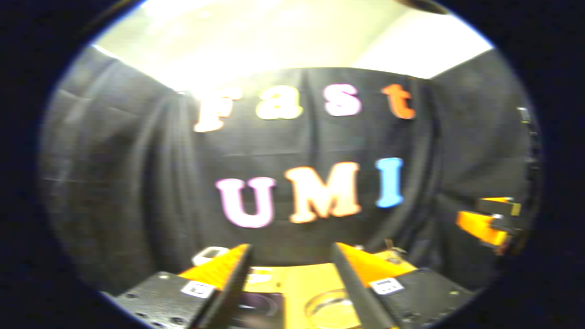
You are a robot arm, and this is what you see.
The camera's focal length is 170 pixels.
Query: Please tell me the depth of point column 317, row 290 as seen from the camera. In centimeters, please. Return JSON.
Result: {"answer_cm": 53.1}
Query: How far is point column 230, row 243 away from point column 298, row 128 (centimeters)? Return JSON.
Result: {"answer_cm": 78.7}
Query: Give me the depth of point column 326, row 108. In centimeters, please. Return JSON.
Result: {"answer_cm": 81.6}
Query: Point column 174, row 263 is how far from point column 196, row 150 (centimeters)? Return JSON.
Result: {"answer_cm": 78.8}
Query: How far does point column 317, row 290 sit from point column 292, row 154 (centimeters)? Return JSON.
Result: {"answer_cm": 72.4}
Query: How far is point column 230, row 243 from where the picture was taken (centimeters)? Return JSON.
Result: {"answer_cm": 79.3}
